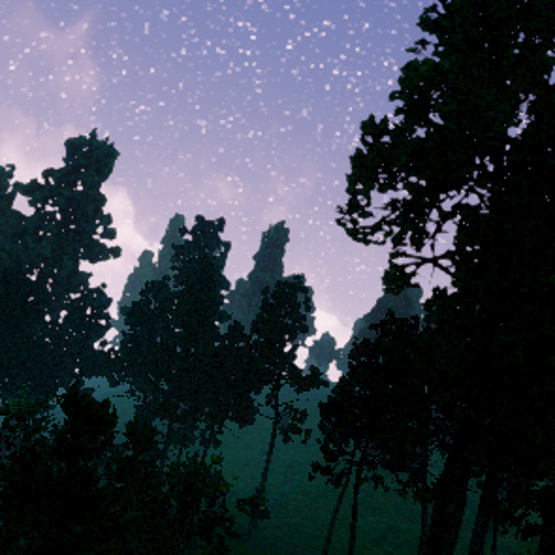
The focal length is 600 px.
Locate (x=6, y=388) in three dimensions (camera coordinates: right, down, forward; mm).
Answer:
(-35087, 14434, 75939)

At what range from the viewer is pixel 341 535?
7085cm

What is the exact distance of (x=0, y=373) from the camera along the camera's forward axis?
76.9 meters

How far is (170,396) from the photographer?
7803 cm

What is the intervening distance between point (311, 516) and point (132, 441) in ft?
101

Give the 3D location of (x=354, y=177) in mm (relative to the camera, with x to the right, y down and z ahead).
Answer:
(5156, -6594, 41444)

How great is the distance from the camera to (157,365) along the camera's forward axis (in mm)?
74075

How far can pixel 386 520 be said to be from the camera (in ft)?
249

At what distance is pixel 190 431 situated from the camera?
77513 millimetres

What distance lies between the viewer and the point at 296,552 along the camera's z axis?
61613mm

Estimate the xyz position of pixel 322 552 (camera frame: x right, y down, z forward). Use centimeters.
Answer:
(482, 2940, 6221)

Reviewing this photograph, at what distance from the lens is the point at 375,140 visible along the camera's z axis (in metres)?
38.8

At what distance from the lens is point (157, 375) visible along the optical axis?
73.1m
